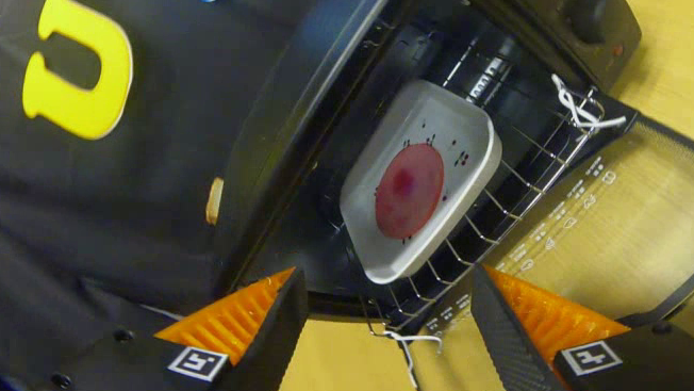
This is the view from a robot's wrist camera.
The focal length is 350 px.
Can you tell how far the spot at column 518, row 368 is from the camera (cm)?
8.4
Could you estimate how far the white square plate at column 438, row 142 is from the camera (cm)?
22.1
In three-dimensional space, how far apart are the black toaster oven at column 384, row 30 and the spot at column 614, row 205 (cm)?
18.2
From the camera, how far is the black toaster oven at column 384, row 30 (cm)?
13.1
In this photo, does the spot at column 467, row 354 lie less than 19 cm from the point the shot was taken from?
nope
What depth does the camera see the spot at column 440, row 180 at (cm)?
20.8
